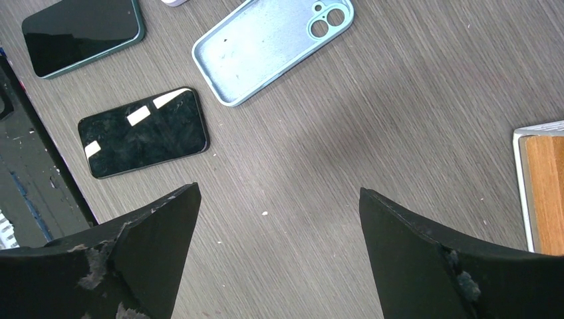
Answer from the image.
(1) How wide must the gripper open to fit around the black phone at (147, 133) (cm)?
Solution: 7.0cm.
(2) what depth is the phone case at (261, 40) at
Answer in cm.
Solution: 27.9cm.
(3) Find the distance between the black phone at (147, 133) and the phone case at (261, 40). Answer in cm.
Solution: 15.4cm.
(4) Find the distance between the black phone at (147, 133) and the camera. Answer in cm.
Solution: 30.6cm.
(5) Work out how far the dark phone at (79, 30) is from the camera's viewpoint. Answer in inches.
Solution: 12.2in.
